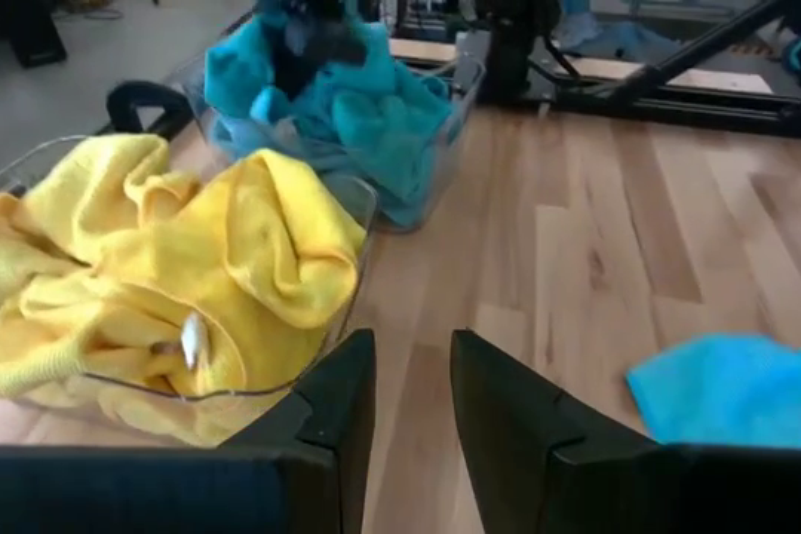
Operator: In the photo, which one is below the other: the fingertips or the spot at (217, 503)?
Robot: the spot at (217, 503)
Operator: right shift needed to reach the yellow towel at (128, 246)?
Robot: nope
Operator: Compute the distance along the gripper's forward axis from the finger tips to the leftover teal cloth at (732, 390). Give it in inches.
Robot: 6.3 inches
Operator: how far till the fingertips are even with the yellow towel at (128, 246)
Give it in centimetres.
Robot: 11.5 centimetres
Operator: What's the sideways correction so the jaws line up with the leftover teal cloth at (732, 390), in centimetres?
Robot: 21.4 centimetres to the right
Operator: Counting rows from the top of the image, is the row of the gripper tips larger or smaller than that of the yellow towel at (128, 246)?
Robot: larger
